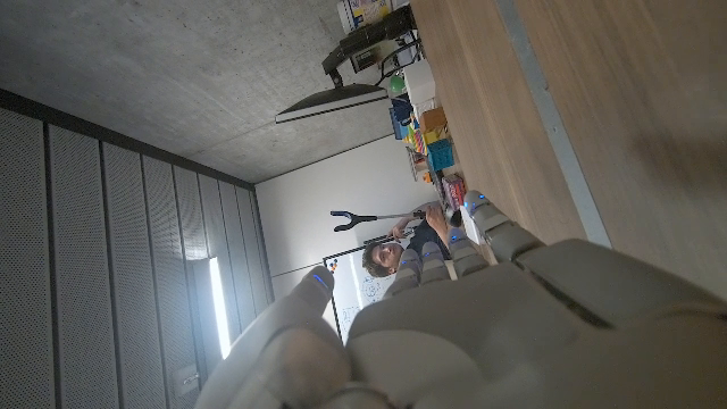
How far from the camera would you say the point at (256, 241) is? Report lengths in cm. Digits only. 235.0
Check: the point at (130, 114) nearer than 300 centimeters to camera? yes
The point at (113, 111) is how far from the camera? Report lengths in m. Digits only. 1.274
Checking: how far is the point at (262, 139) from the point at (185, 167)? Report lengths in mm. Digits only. 573
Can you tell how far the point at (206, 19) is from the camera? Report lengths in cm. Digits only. 98.1
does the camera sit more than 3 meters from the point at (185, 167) no
